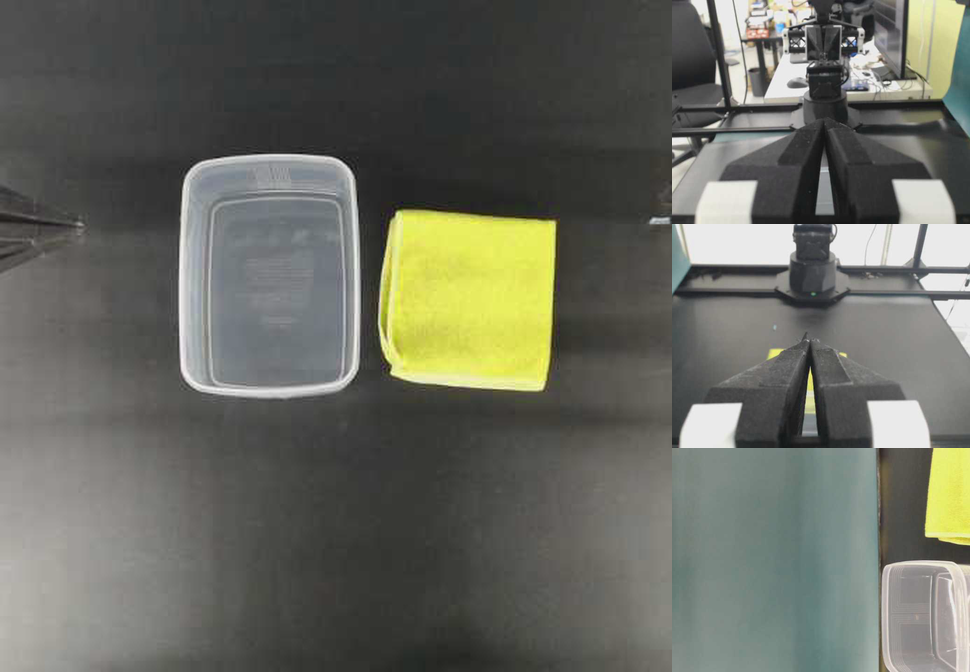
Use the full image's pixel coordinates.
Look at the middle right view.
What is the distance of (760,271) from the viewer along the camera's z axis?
0.93 meters

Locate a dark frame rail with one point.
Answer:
[890,294]
